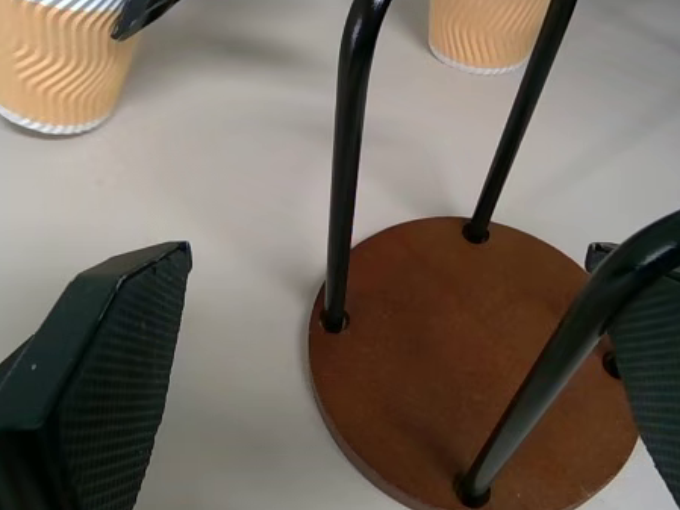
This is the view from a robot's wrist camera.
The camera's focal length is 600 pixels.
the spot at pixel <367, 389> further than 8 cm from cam yes
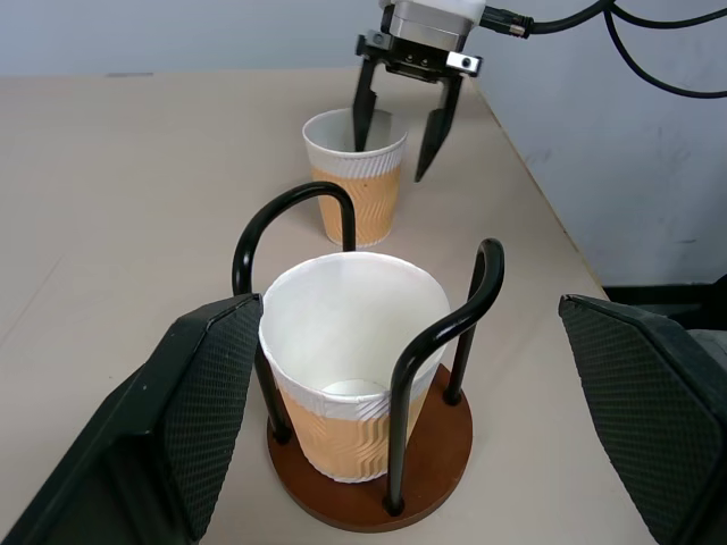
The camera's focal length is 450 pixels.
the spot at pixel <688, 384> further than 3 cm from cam yes
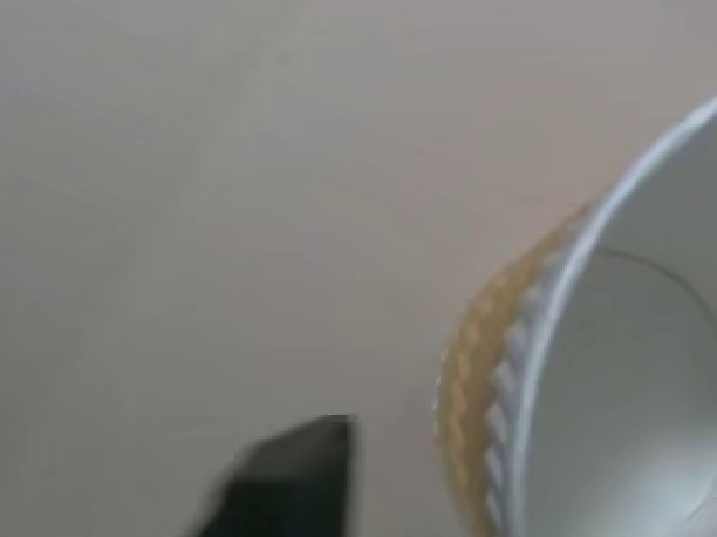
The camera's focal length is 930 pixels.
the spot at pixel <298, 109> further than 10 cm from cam yes
